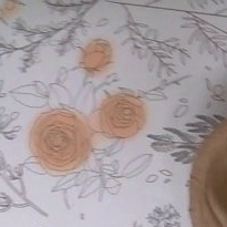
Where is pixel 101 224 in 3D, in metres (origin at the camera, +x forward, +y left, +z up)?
(0.261, 0.008, -0.065)

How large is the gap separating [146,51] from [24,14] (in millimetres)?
82

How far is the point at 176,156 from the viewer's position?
0.253 meters

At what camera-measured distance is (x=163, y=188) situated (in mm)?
255

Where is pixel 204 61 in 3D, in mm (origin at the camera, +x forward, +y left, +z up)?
(251, -51, 30)

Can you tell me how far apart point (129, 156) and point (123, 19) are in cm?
8.2

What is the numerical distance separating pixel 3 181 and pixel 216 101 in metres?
0.139

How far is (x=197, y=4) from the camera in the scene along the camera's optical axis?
25.1 cm

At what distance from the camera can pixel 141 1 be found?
0.845ft

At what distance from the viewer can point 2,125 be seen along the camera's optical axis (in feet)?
0.897

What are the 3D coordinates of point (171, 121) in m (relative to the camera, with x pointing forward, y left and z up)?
(0.254, -0.033, -0.004)

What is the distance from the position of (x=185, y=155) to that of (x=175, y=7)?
86 millimetres

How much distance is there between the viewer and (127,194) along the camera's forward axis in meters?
0.258

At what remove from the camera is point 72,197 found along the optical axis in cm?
26.4

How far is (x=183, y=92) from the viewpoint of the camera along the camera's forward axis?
25.3 cm

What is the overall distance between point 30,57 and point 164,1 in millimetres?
89

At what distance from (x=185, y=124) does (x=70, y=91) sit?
0.072 metres

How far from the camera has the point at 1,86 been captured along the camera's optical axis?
274 mm
